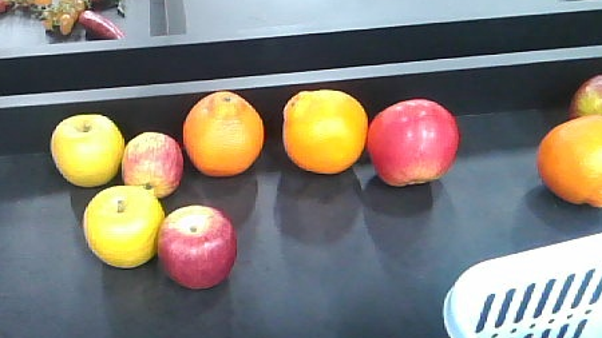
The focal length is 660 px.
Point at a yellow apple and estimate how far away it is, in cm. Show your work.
Location: (87, 144)
Endpoints: (51, 150), (123, 150)
Size in pixels = 123 - 51 = 72 px
Actual size ≈ 7.7 cm
Depth = focal length · actual size / size in pixels = 660 · 7.7 / 72 = 70.6 cm
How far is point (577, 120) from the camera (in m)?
0.674
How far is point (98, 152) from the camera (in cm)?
71.1
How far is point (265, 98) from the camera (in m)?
0.773
